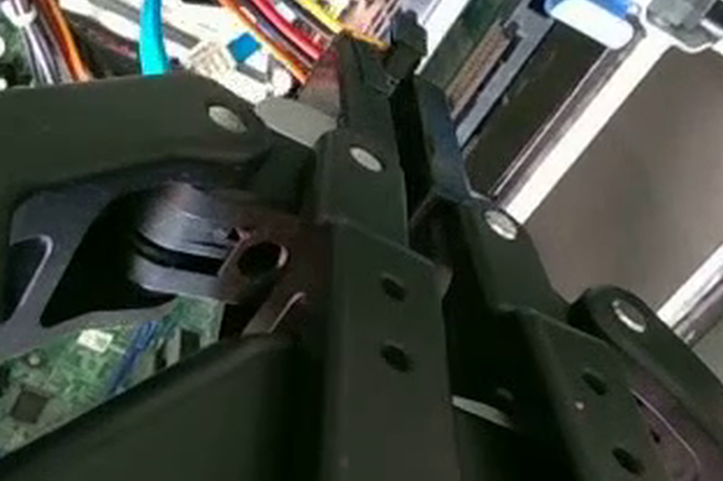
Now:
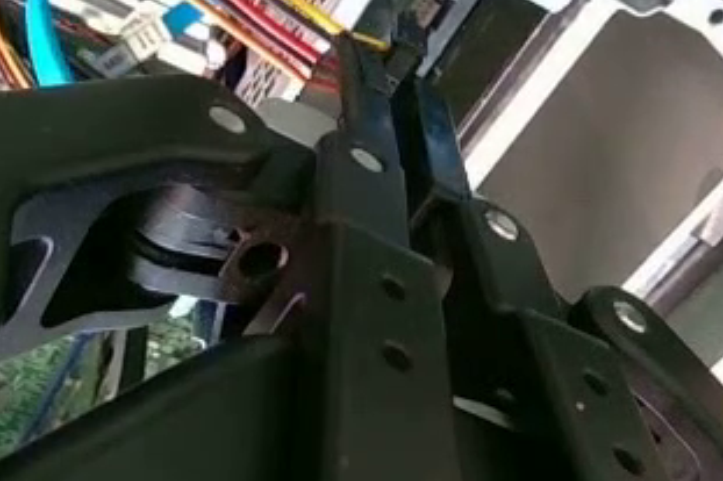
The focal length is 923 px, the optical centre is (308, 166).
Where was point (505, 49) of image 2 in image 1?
[566, 81]
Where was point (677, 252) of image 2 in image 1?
out of view
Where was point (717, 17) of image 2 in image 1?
out of view
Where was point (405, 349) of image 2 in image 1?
on the gripper
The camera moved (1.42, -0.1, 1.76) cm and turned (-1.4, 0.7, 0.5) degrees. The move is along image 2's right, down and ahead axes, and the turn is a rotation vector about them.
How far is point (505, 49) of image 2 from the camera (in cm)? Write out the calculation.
In image 1: (566, 81)
Lens distortion: small
Corrected for the turn = (566, 81) rotated by (1.4, -0.7, -0.5) degrees = (554, 56)
Shift in x = 554 - 505 = 49 px
Pixels from centre = 554 - 308 = 246 px
Depth = (focal length * move right - pixels from centre * move ahead) / shift = (923 * 1.42 - 246 * 1.76) / 49 = (1310.66 - 432.96) / 49 = 877.7 / 49 = 17.9 cm
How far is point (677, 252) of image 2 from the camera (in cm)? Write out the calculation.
In image 1: out of view, so can't triangulate
Depth ~ 18.6 cm
